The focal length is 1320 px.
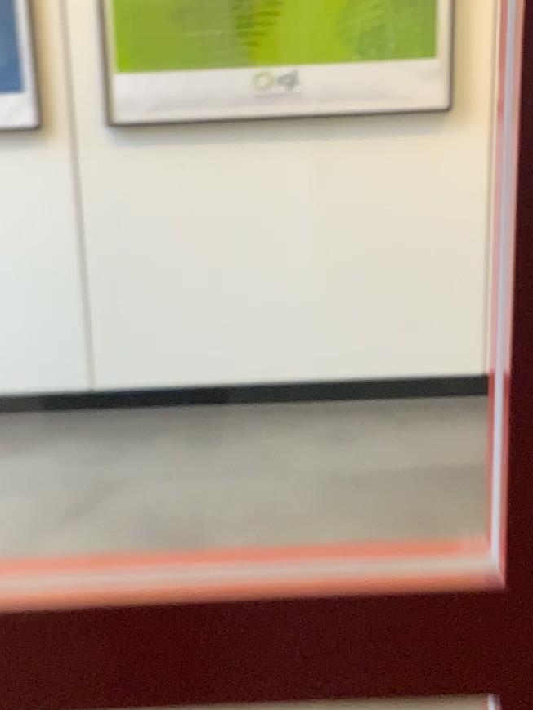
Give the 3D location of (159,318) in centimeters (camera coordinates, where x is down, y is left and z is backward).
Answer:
(-10, 30, -368)

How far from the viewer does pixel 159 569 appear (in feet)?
3.03

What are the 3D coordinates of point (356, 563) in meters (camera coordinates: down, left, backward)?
(0.14, -0.06, -0.94)

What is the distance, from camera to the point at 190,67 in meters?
3.33

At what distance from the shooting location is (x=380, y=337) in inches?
147

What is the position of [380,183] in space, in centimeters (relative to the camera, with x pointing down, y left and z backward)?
(-46, -31, -355)

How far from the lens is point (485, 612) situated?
89cm

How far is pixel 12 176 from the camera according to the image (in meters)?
3.49

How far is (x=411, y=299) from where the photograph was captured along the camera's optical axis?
12.2ft

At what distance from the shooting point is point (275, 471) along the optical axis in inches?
136

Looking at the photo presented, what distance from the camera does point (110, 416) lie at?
12.3 ft

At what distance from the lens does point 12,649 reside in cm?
89
